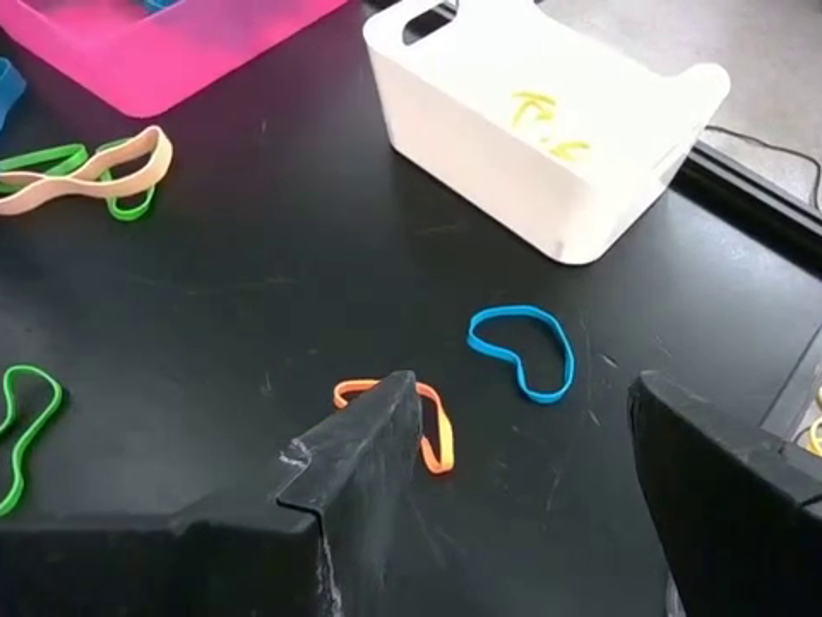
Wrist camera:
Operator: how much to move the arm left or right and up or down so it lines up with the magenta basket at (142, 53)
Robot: Left 23.1 centimetres, up 8.2 centimetres
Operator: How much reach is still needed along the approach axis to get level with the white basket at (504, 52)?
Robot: Approximately 35.1 centimetres
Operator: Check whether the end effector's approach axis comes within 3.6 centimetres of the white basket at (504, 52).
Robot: No
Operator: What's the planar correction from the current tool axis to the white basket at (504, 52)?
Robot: Right 0.6 centimetres, up 8.5 centimetres
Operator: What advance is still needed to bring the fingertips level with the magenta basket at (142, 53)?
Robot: Approximately 29.7 centimetres
